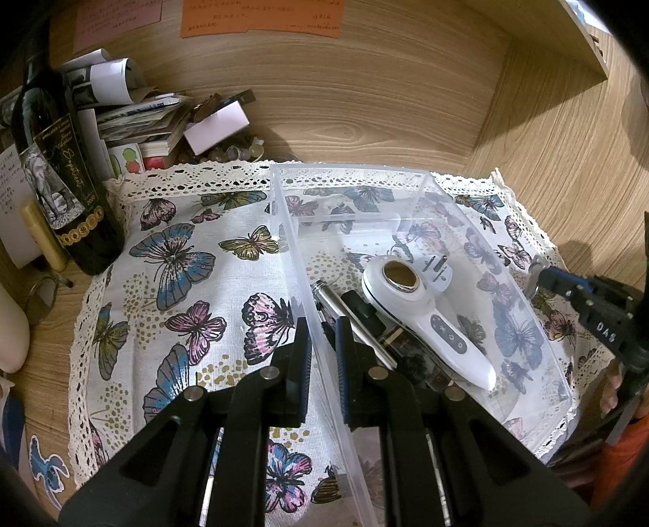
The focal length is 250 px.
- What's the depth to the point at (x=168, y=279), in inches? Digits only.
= 7
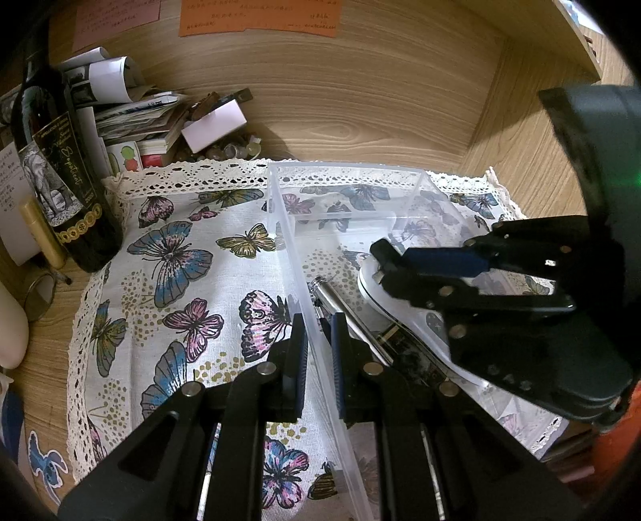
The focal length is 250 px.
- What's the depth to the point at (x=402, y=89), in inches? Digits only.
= 12
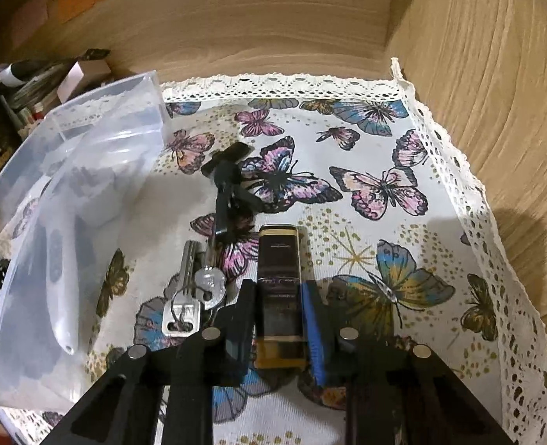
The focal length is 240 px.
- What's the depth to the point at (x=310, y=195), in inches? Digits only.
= 6
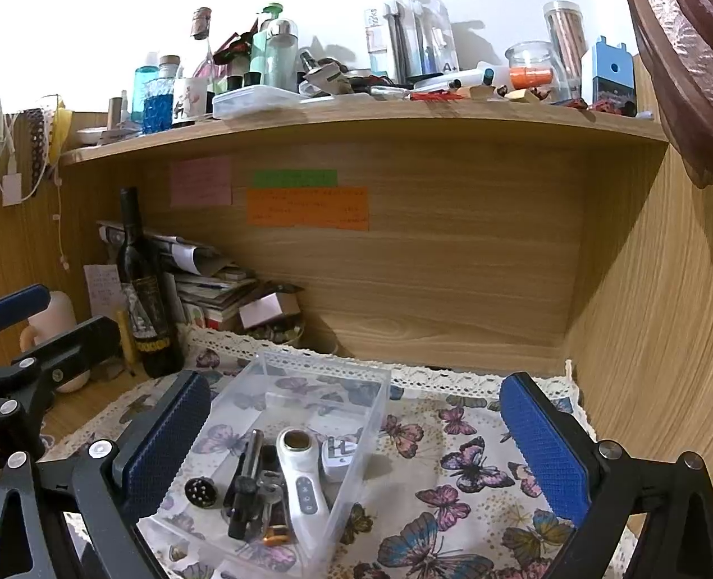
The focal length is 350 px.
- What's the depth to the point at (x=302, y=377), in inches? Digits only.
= 19
